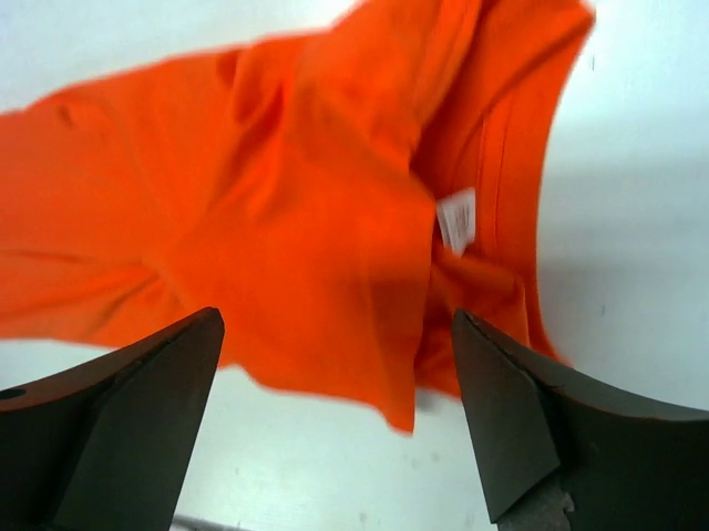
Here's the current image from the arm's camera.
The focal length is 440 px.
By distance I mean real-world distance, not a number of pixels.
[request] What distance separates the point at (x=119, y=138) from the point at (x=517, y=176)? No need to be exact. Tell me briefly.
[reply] Estimated: 24 centimetres.
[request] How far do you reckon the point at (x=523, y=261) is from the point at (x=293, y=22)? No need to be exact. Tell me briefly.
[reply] Best guess: 17 centimetres.
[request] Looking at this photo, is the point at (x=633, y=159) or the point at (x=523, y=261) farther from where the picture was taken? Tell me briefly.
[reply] The point at (x=523, y=261) is further away.
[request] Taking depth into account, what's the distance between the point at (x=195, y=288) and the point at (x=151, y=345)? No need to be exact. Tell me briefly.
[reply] 17 centimetres or so.
